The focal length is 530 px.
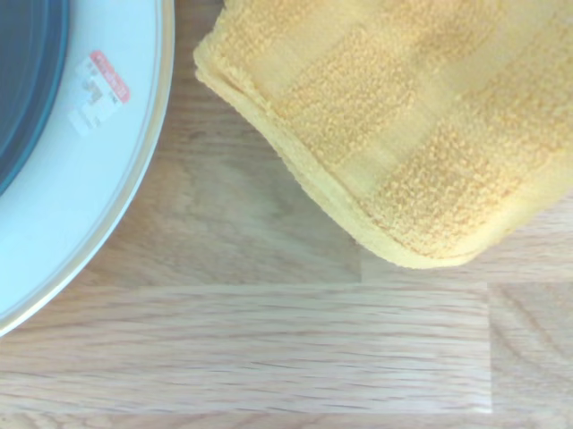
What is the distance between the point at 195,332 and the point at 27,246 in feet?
0.236

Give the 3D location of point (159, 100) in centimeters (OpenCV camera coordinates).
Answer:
(-4.9, -4.3, 19.8)

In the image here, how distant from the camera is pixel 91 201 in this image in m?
0.200

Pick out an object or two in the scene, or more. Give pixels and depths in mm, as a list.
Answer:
- cloth [403,133]: 172 mm
- blue plate [28,71]: 205 mm

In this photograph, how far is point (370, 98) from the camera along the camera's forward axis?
0.175 meters

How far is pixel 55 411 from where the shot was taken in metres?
0.223

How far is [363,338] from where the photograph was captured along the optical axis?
0.216 meters

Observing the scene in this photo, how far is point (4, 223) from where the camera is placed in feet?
0.680

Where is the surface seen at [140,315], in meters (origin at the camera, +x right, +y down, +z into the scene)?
(-0.063, 0.040, 0.221)

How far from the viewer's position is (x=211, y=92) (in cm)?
22.2

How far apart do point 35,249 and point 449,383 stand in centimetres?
16.8

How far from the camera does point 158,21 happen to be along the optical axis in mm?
198

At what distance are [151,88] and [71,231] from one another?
61mm

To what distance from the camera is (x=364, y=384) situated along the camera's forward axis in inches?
8.49

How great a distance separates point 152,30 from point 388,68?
0.288 ft

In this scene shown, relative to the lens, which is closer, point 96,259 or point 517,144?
point 517,144
